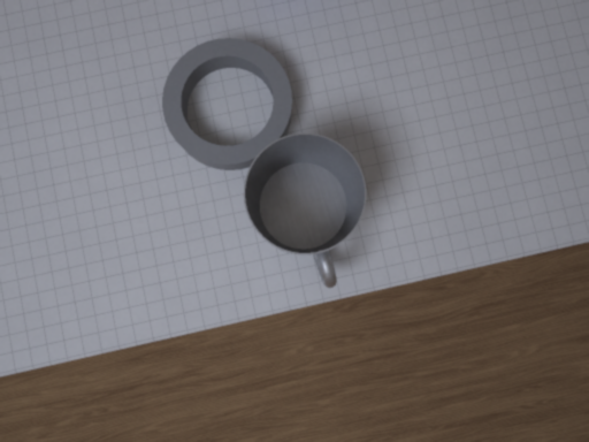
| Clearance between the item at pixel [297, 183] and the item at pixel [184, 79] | 1.1 centimeters |
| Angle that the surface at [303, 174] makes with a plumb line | 90° |
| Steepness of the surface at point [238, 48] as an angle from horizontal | 0° |
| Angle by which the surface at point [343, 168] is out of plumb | 5° |
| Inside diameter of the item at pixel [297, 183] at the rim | 8.4 centimeters |
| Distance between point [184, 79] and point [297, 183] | 12.6 centimeters |
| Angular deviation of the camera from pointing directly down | 5° |
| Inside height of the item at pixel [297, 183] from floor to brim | 6.9 centimeters |
